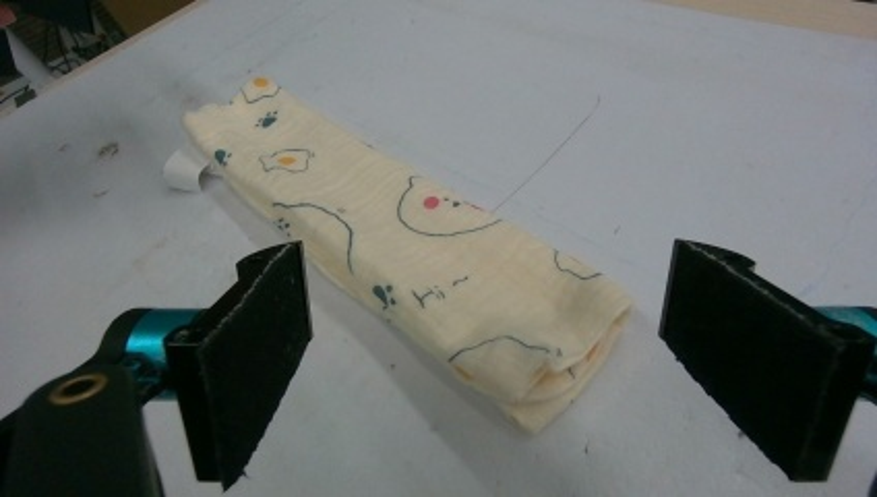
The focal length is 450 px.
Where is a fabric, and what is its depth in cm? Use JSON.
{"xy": [513, 311], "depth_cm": 17.5}
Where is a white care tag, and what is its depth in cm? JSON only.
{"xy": [187, 164], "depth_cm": 28.9}
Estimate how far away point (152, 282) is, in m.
0.251
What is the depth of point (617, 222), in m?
0.212
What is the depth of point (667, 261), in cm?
19.4
